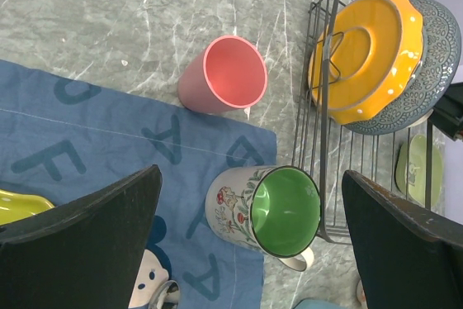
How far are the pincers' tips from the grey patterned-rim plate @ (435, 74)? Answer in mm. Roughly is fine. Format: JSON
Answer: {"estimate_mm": 354}
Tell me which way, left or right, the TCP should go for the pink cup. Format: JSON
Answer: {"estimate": "left"}
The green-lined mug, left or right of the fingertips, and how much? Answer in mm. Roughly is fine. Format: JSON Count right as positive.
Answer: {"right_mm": 4}
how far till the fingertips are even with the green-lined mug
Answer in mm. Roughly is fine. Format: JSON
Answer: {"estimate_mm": 127}
